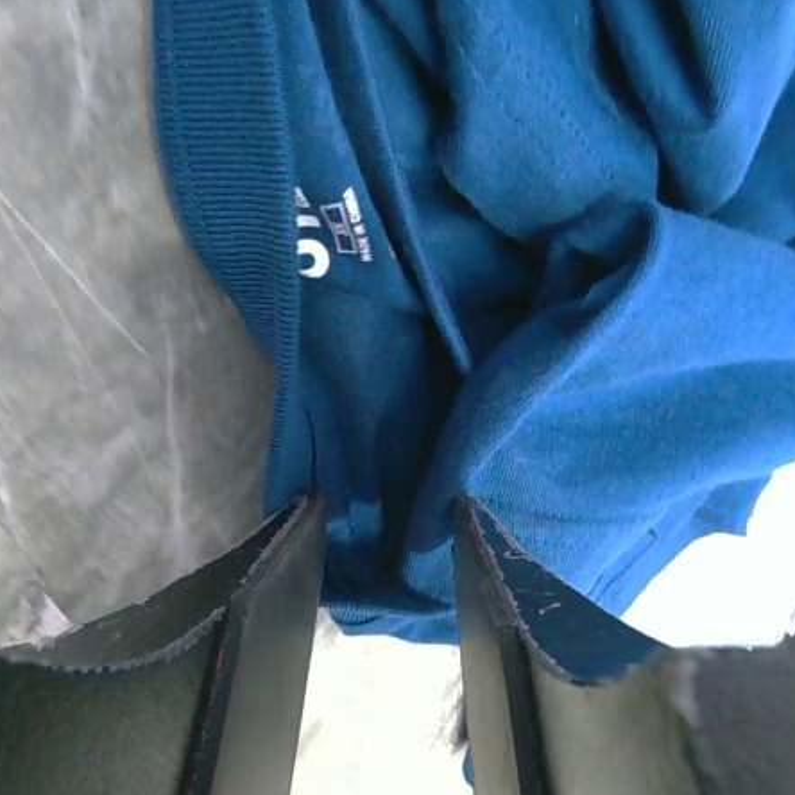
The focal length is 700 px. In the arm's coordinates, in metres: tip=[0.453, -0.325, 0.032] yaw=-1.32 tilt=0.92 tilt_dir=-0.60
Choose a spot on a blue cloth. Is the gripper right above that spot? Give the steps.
Blue cloth: at (579, 262)
Spot straight below the gripper: (386, 510)
Error right in the picture: about 0.027 m
Error up in the picture: about 0.052 m
Picture right, in the arm's axes = (cos(yaw), sin(yaw)) = (cos(-1.32), sin(-1.32)) = (0.248, -0.969)
Picture up, in the arm's axes = (-sin(yaw), cos(yaw)) = (0.969, 0.248)
Move = error right * picture right + error up * picture up = 0.027 * (0.248, -0.969) + 0.052 * (0.969, 0.248) = (0.057, -0.013) m
New position = tip + move = (0.453, -0.325) + (0.057, -0.013) = (0.510, -0.338) m
Length of the move = sqrt(0.057^2 + (-0.013)^2) = 0.058 m
Lined up (within 0.02 m)? 0.058 >= 0.02, so no
